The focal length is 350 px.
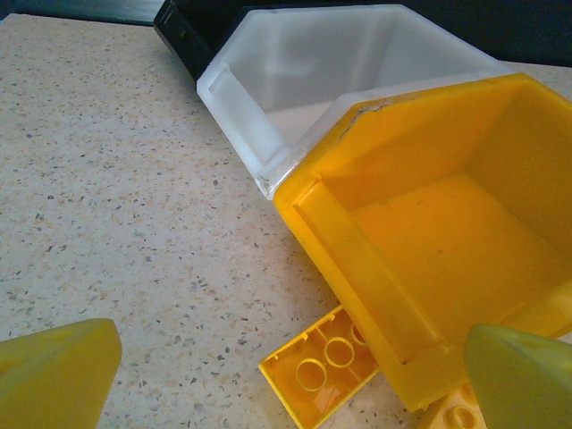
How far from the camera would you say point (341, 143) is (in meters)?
0.17

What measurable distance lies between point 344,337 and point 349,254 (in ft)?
0.12

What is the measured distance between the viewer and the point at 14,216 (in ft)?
0.65

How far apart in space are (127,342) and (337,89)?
0.26m

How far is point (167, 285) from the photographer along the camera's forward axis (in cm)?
18.1

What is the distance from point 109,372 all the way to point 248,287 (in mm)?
100

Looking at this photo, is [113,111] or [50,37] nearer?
[113,111]

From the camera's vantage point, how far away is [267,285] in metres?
0.19

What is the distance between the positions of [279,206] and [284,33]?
0.14m

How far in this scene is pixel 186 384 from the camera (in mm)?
151

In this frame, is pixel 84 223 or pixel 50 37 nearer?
pixel 84 223

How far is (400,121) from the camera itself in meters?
0.18

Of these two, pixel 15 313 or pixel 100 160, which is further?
pixel 100 160

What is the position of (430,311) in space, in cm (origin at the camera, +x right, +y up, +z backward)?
(7.9, -5.3, -18.9)

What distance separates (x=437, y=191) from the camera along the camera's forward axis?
0.831 ft

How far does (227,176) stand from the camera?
24.1 cm

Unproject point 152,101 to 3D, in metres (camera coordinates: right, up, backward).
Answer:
(-0.111, 0.094, -0.288)
